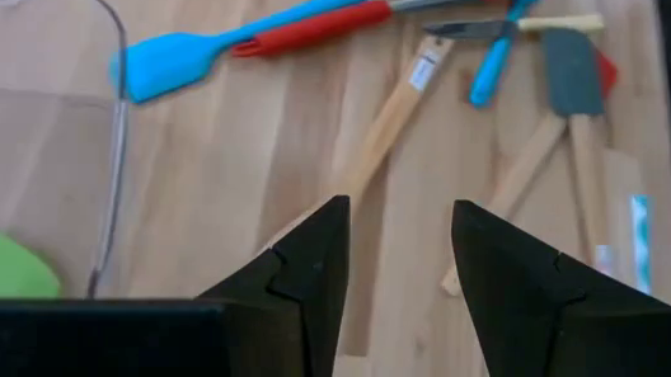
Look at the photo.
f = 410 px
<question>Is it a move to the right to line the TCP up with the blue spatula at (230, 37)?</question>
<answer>no</answer>
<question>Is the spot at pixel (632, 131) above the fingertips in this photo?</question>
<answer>yes</answer>
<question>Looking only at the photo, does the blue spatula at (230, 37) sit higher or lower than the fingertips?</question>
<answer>higher</answer>
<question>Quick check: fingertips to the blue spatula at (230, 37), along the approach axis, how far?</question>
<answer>~0.216 metres</answer>
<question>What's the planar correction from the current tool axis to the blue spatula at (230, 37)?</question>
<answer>0.110 metres to the left and 0.032 metres up</answer>
